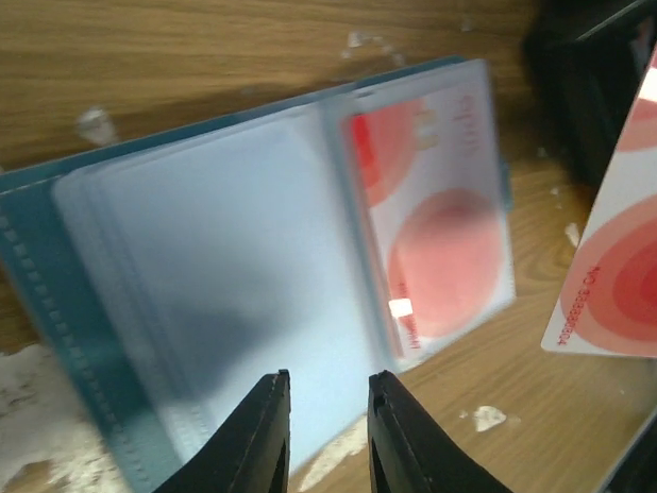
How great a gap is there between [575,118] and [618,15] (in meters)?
0.05

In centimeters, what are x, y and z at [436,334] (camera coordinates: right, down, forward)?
(3.9, 3.2, 15.1)

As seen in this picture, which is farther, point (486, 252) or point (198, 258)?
point (486, 252)

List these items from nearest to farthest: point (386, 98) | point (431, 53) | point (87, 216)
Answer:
point (87, 216)
point (386, 98)
point (431, 53)

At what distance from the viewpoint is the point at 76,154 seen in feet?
0.29

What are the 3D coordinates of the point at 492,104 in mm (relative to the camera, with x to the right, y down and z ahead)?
(71, -61, 180)

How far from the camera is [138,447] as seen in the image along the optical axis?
100mm

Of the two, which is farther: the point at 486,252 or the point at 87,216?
the point at 486,252

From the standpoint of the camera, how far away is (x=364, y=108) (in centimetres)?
12.0

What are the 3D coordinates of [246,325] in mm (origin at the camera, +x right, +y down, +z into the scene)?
(-21, 20, 106)

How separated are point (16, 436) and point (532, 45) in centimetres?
22.4

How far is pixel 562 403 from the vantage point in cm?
26.0

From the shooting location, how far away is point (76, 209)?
0.268 ft

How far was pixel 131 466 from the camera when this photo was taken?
0.10m

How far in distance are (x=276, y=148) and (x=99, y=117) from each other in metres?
0.04

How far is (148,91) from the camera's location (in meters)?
0.10

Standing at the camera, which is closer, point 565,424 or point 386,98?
point 386,98

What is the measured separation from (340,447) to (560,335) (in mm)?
83

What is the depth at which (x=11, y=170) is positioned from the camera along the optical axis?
0.08 metres

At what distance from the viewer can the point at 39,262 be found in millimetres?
83

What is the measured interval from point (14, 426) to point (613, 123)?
22.6 centimetres

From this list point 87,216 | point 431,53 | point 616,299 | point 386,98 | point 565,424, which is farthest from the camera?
point 565,424

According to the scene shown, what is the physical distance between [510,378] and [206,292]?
180 mm
